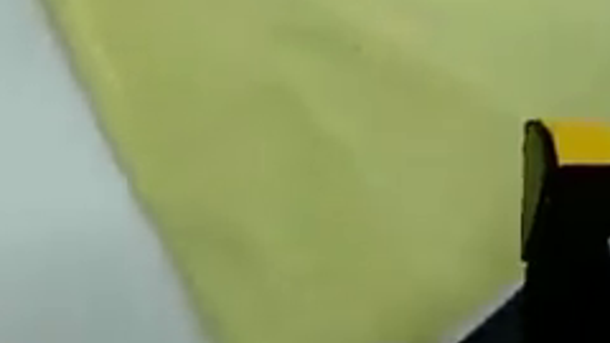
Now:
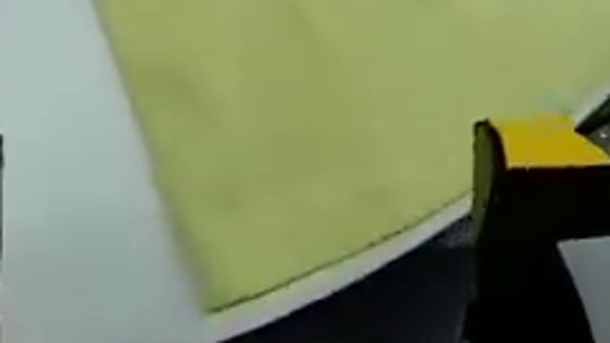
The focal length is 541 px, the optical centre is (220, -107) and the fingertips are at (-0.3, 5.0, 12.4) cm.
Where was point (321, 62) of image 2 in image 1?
[353, 183]
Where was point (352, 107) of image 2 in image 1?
[387, 219]
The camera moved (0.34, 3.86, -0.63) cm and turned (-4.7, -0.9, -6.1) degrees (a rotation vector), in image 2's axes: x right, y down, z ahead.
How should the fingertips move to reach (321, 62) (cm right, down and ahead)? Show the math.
In image 1: (353, 183)
Lens distortion: too large to triangulate
Depth ≈ 19.6 cm
Right of the camera ≈ 3.8 cm
Down from the camera ≈ 6.4 cm
Offset = (right, down, depth) − fingertips = (3.8, 6.4, 19.6) − (-0.3, 5.0, 12.4) = (4.1, 1.4, 7.2) cm
Between the fingers? no
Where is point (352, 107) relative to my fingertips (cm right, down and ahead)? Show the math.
In image 1: (387, 219)
Lens distortion: too large to triangulate
Depth ≈ 18.6 cm
Right of the camera ≈ 4.9 cm
Down from the camera ≈ 8.0 cm
Offset = (right, down, depth) − fingertips = (4.9, 8.0, 18.6) − (-0.3, 5.0, 12.4) = (5.2, 3.0, 6.2) cm
Between the fingers? no
